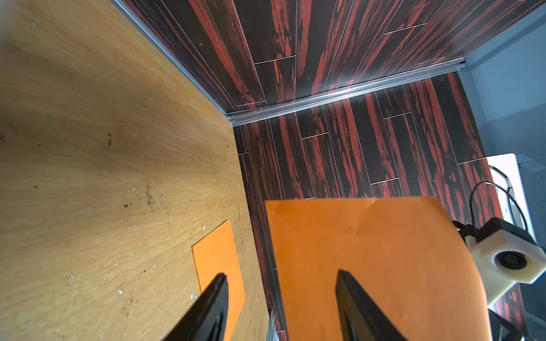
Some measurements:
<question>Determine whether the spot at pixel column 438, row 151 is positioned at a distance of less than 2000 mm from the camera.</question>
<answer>Yep.</answer>
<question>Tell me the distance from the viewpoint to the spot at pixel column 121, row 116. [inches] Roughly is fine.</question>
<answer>9 in.</answer>
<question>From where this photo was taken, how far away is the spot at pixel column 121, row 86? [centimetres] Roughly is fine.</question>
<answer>24 cm.</answer>
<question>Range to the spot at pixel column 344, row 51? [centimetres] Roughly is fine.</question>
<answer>52 cm.</answer>
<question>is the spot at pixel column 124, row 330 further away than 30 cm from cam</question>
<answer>Nope.</answer>
